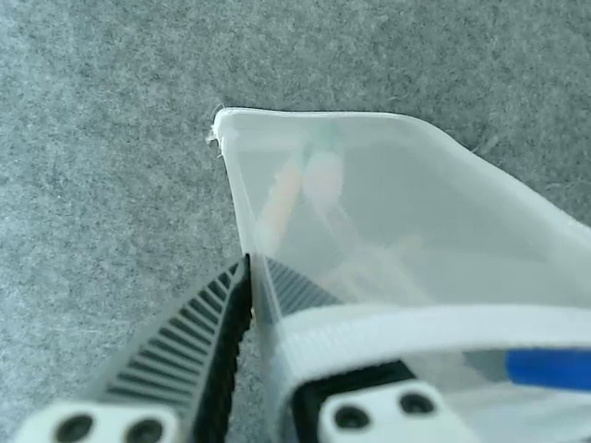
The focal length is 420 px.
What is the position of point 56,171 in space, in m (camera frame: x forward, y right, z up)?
(0.248, -0.141, 0.032)

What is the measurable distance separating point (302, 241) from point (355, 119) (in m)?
0.07

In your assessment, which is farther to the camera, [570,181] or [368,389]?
[570,181]

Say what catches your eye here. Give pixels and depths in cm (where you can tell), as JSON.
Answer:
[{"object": "pouch wall", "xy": [305, 185], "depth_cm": 20.3}, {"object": "white zipper band", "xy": [416, 327]}]

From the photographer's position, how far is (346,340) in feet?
0.22

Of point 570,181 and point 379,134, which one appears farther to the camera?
point 570,181

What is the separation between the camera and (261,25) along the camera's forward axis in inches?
10.15

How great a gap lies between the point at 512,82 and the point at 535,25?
4.3 cm

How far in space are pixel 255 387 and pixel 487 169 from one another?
0.21 meters

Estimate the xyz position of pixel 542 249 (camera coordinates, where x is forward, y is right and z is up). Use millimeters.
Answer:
(223, 132, -13)

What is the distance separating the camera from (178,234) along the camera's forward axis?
0.26 meters

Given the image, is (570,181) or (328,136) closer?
(328,136)

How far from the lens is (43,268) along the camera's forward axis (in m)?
0.25

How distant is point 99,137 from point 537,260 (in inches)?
10.11

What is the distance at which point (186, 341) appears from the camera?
71 millimetres

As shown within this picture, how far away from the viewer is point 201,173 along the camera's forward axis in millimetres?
260

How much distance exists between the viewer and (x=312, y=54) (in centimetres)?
26.4

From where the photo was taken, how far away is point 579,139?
294 millimetres
